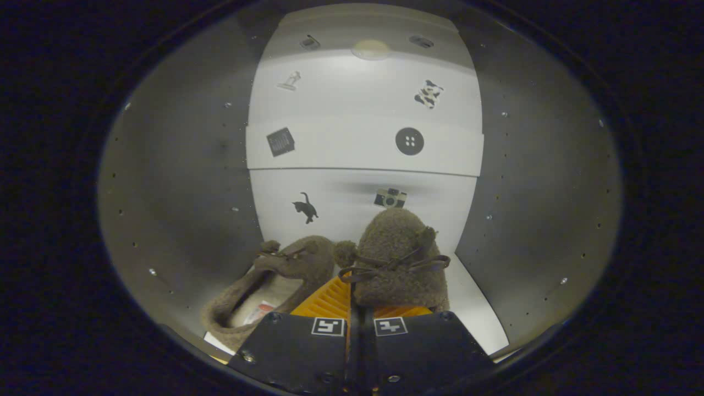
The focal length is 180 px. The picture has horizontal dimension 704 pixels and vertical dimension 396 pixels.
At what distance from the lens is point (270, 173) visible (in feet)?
0.745

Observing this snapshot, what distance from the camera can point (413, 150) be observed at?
0.213m

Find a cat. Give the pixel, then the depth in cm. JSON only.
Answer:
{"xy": [306, 208], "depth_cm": 24.8}

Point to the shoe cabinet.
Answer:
[182, 182]

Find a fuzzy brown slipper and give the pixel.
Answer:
(399, 258)

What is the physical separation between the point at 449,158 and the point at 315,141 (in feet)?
0.583

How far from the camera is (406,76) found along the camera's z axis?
6.99 inches

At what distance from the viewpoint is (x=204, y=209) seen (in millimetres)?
141

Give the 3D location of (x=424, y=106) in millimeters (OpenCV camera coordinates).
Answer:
(88, -150, 192)

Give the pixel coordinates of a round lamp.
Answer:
[371,50]

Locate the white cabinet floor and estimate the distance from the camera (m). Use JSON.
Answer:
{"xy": [473, 308], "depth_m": 0.160}

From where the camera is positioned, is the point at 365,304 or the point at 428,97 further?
the point at 428,97

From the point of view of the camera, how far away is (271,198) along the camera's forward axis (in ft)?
0.798

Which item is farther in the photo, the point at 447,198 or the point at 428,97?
the point at 447,198

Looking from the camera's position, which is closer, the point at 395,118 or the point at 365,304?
the point at 365,304

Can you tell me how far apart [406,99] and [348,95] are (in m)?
0.076

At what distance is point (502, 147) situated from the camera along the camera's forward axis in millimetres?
166

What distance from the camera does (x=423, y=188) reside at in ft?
0.764

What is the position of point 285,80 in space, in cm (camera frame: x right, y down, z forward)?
(-10.2, -20.3, 17.9)

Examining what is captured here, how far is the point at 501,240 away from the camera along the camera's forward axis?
0.563ft

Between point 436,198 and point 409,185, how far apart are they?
49 mm

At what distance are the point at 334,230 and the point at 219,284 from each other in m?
0.186
